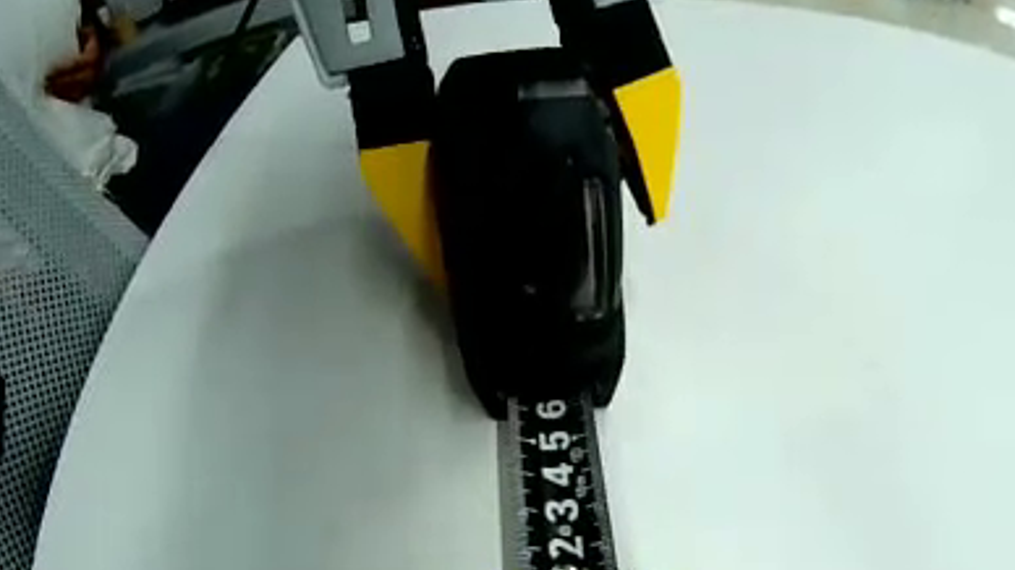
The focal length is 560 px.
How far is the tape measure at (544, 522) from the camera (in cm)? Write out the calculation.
Real span: about 2.5 cm
Endpoints: (508, 528), (609, 512)
Span in pixels = sqrt((609 - 508)^2 + (528 - 512)^2) = 102 px
Distance from the camera = focal length * real span / span in pixels = 560 * 2.5 / 102 = 13.7 cm
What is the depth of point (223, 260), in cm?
20.9
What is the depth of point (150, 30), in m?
0.892
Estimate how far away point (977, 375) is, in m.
0.164
